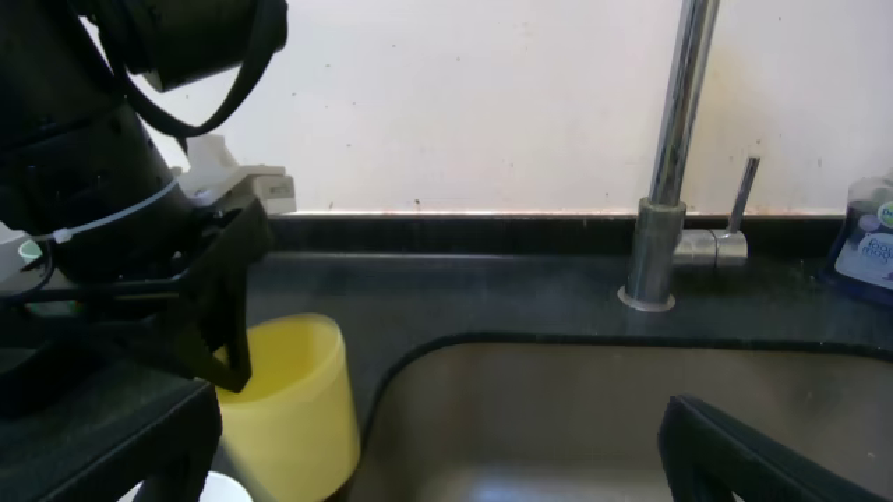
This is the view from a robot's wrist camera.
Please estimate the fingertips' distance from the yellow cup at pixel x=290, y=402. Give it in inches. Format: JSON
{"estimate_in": 5.4}
